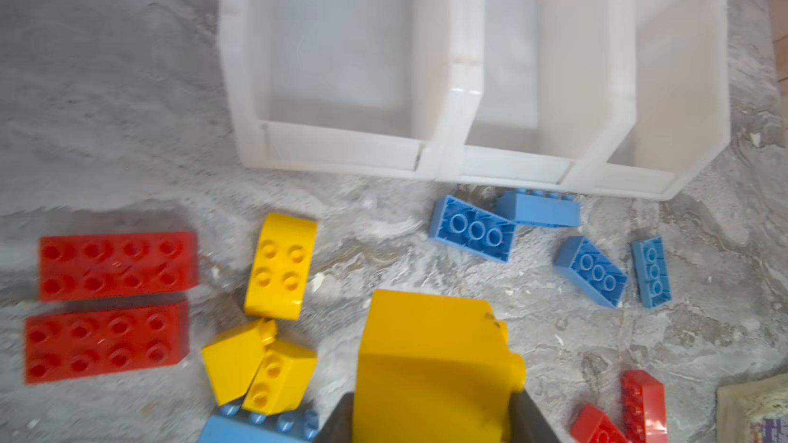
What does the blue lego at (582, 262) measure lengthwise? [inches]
Roughly 2.9 inches at its longest.

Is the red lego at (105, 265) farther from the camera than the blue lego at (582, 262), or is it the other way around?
I'd go with the blue lego.

